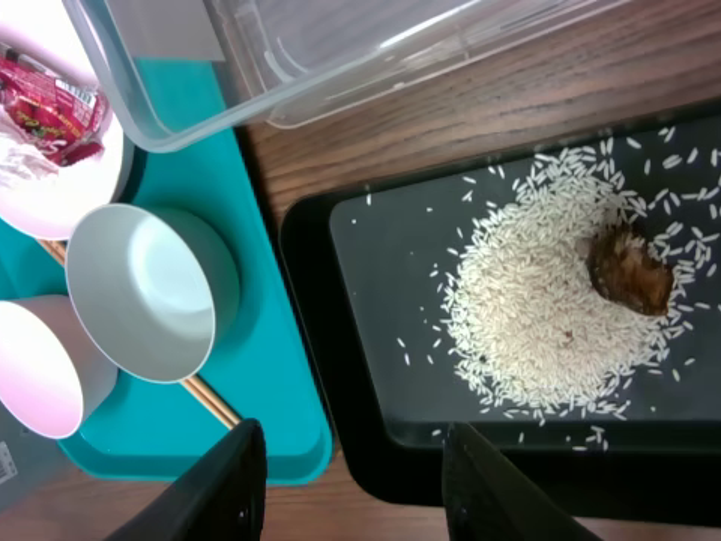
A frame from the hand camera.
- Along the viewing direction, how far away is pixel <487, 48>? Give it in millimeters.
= 232
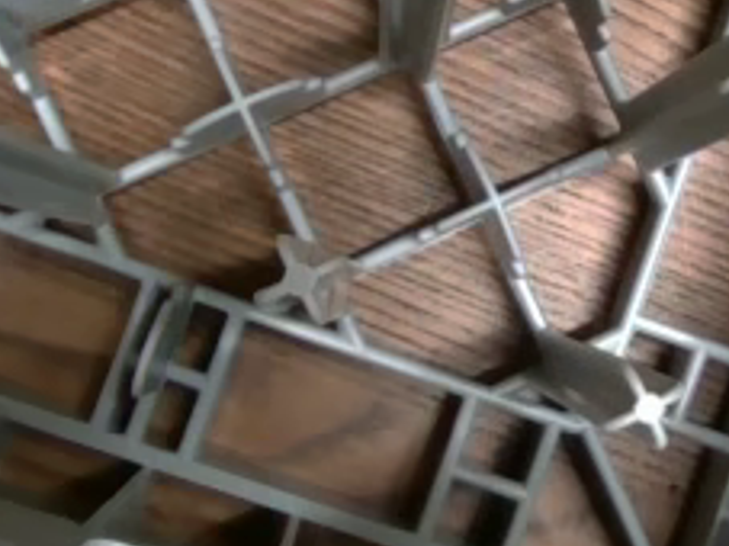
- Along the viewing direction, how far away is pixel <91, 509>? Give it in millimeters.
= 237
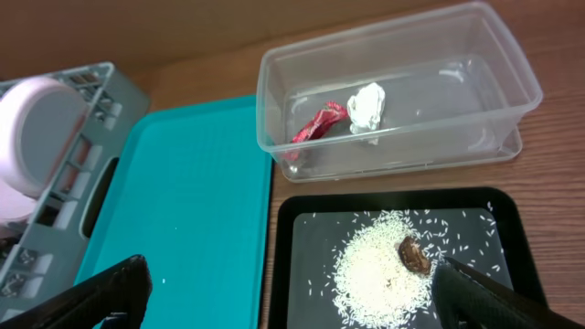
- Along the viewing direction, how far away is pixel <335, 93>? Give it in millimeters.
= 508
